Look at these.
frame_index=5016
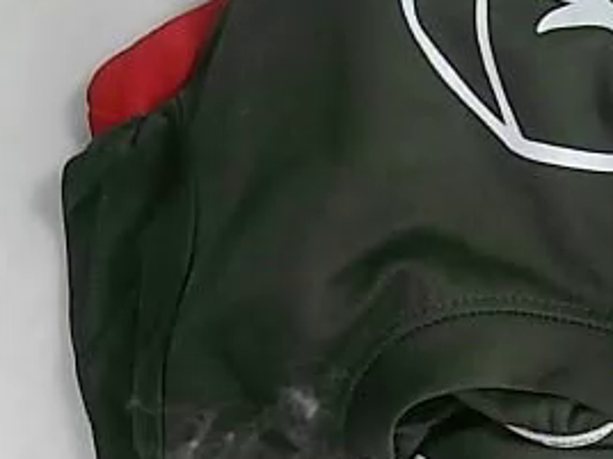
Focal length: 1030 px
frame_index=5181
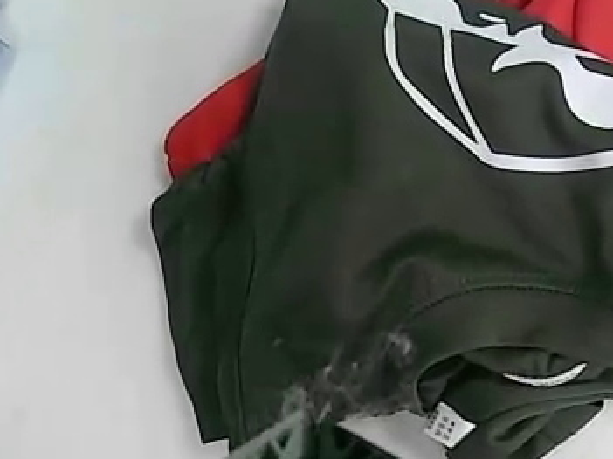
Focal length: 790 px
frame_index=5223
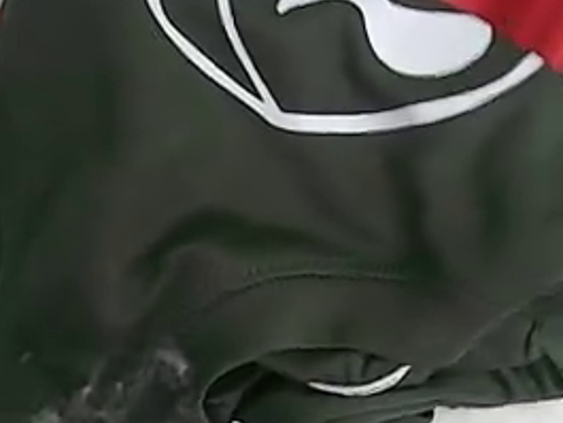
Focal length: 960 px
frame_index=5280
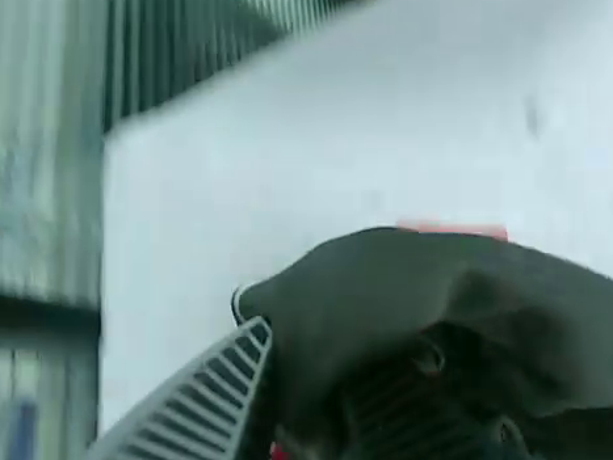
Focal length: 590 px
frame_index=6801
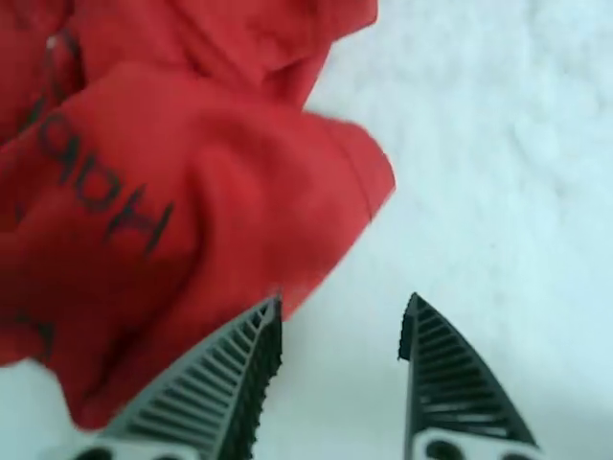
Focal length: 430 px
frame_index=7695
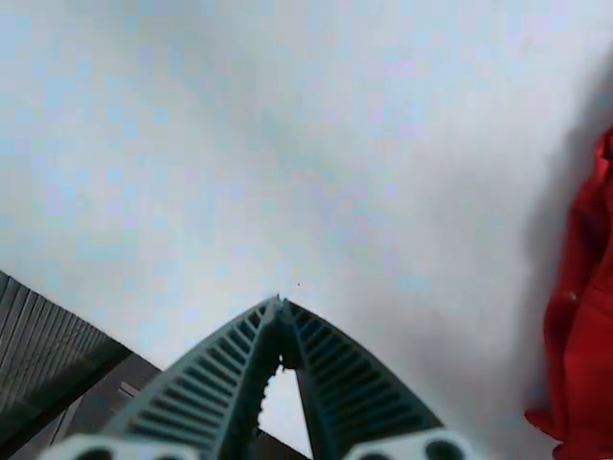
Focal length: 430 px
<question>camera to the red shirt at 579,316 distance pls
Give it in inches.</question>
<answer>8.0 inches</answer>
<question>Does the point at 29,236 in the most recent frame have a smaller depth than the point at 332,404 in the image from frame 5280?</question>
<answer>nope</answer>
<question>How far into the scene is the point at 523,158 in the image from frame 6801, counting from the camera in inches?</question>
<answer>6.1 inches</answer>
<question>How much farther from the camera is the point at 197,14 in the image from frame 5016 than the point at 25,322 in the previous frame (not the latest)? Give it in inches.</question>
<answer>8.3 inches</answer>
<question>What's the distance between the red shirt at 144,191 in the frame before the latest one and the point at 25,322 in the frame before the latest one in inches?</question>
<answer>2.5 inches</answer>
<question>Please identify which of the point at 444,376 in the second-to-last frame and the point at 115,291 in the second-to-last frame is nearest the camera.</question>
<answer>the point at 444,376 in the second-to-last frame</answer>
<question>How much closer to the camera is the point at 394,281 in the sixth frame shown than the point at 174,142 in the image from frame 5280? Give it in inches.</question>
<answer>13.2 inches</answer>
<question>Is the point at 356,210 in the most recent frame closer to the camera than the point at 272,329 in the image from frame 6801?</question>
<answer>nope</answer>
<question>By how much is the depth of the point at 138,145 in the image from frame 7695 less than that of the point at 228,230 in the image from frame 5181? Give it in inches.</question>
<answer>3.6 inches</answer>
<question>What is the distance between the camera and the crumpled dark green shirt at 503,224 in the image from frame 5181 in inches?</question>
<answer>10.4 inches</answer>
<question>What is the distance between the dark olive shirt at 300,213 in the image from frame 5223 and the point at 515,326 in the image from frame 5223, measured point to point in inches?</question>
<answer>2.6 inches</answer>
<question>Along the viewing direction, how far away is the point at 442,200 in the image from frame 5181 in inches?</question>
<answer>10.6 inches</answer>
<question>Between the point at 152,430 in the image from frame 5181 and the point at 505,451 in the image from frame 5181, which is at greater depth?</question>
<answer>the point at 152,430 in the image from frame 5181</answer>
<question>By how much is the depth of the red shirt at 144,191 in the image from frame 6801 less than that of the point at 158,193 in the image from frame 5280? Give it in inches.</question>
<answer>17.3 inches</answer>
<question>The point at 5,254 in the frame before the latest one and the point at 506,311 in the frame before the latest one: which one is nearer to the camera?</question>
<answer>the point at 5,254 in the frame before the latest one</answer>
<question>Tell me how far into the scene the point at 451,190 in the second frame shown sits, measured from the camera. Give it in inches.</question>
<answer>10.6 inches</answer>
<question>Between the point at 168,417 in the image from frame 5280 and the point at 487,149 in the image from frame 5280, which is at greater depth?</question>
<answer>the point at 487,149 in the image from frame 5280</answer>
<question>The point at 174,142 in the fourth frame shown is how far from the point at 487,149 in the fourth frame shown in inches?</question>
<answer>12.0 inches</answer>
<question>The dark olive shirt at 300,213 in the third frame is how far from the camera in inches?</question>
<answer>10.6 inches</answer>
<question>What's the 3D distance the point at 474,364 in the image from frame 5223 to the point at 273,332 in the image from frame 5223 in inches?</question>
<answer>2.3 inches</answer>
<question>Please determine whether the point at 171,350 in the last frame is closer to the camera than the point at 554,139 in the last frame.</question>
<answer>nope</answer>
